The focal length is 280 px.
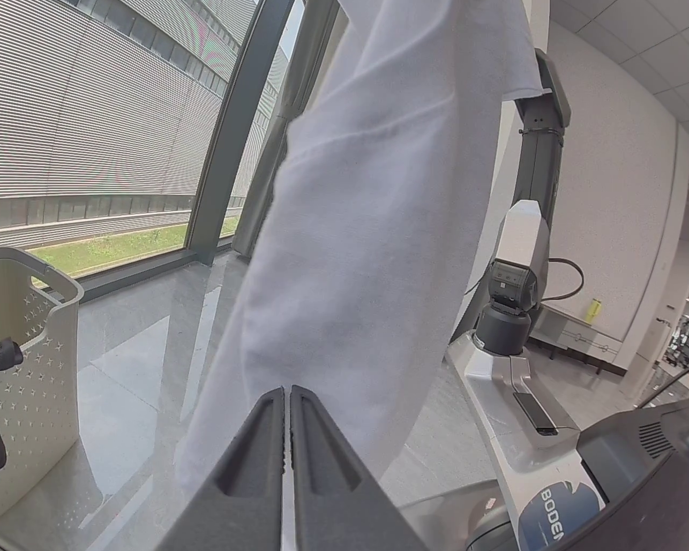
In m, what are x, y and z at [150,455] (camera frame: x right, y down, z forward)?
(-0.381, 0.400, 0.448)

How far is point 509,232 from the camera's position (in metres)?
0.41

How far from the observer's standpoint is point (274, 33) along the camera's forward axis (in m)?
1.14

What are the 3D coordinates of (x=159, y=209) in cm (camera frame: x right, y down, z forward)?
(-83.1, -29.0, 106.7)

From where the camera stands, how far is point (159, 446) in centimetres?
47.9

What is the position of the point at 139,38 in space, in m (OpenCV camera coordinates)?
(-0.626, -0.764, 0.539)

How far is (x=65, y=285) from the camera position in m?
0.31

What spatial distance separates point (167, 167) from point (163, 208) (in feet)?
0.65

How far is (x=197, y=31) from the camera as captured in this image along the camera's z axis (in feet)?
2.58

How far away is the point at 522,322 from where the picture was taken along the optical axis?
0.41 m

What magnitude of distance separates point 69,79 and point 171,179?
2.230 ft

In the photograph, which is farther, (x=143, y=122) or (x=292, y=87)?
(x=292, y=87)

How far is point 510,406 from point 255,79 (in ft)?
5.33

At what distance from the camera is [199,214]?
4.519ft

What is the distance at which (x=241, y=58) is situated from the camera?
114.9 centimetres

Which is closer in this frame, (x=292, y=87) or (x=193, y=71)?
(x=193, y=71)

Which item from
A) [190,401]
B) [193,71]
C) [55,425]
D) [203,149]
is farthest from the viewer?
[203,149]

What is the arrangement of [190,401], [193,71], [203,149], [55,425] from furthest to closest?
[203,149] > [193,71] > [190,401] > [55,425]

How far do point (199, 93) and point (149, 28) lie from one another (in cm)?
44.6

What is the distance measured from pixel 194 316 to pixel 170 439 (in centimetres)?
54.9

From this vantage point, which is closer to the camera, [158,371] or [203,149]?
[158,371]

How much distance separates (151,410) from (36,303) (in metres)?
0.37

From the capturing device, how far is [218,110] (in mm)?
1215
